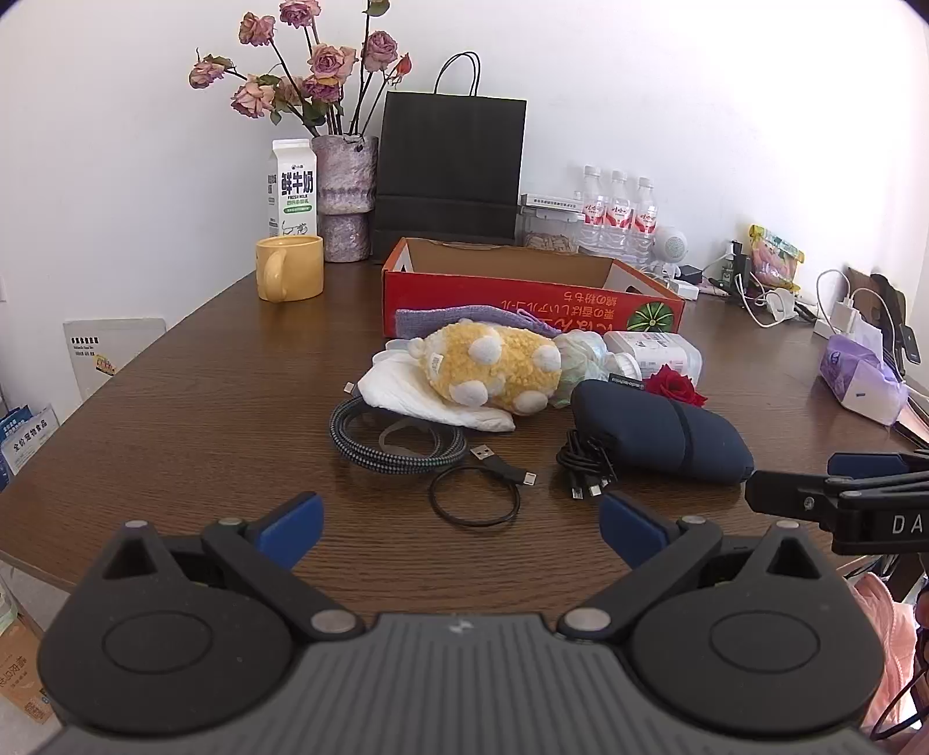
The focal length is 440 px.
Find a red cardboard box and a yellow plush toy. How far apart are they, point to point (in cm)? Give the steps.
Red cardboard box: pixel (582, 292), depth ≈ 41.6 cm
Yellow plush toy: pixel (475, 363), depth ≈ 27.3 cm
Difference in the image plane ≈ 13.7 cm
Depth difference = 41.6 - 27.3 = 14.3 cm
Straight-line distance = sqrt(difference in the image plane^2 + depth difference^2) = sqrt(13.7^2 + 14.3^2) = 19.8 cm
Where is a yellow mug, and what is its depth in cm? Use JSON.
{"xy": [288, 263], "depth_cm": 50.7}
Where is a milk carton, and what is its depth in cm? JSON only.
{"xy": [291, 174], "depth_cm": 62.0}
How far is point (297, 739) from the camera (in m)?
0.034
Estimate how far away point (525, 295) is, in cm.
41.7
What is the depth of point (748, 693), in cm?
3.6
